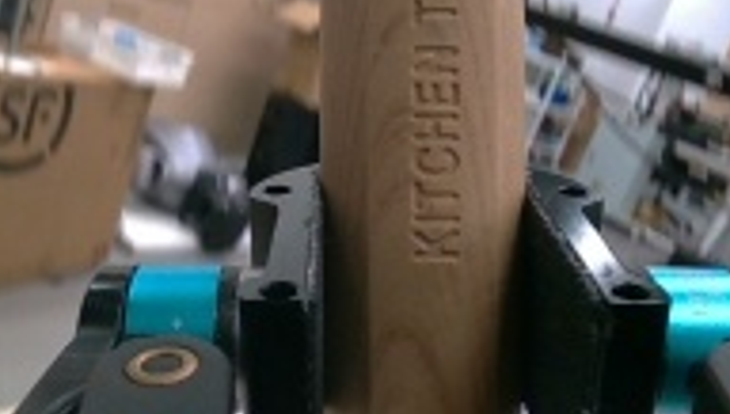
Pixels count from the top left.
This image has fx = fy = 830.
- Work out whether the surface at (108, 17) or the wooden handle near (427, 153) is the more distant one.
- I'd go with the surface at (108, 17).
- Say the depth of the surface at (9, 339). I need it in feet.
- It's 5.6 ft away.
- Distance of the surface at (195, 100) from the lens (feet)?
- I'd estimate 10.3 ft.
